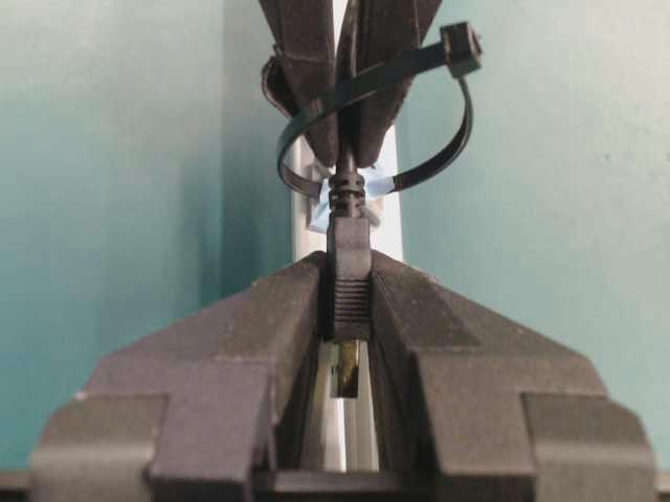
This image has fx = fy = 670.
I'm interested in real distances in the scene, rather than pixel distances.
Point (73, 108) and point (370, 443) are 5.6in apart.
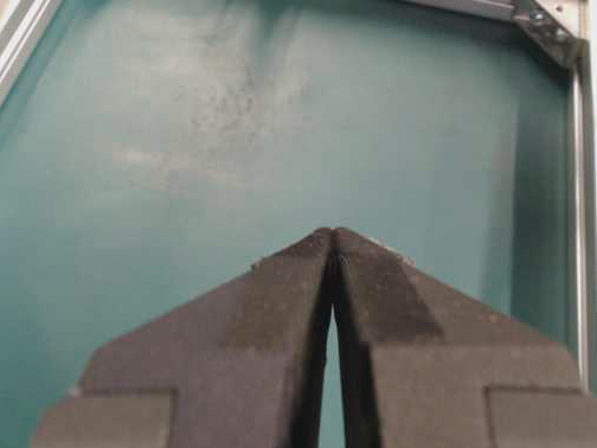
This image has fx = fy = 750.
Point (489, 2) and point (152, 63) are 6.6in apart.
